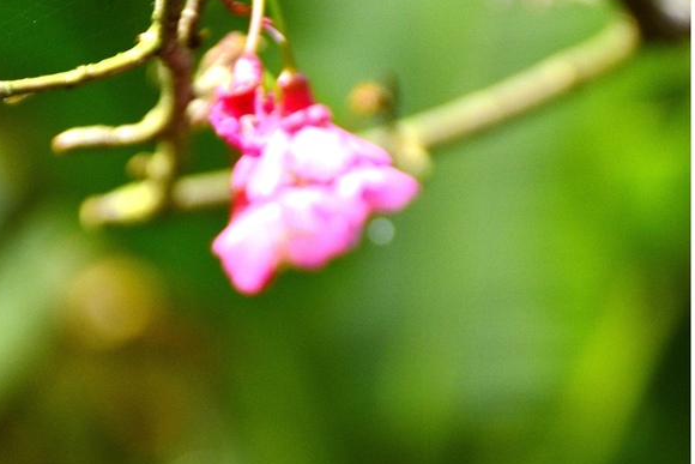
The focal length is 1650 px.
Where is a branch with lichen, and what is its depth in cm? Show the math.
Pixel: (434, 121)
Opposite edges: (90, 220), (640, 43)
Size in the image = sqrt((640 - 90)^2 + (220 - 43)^2) = 578 px
Real size ≈ 8.3 cm
Distance from the camera = focal length * real size / size in the image = 1650 * 8.3 / 578 = 23.7 cm
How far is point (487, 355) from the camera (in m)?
0.287
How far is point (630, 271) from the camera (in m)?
0.285
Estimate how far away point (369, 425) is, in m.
0.289
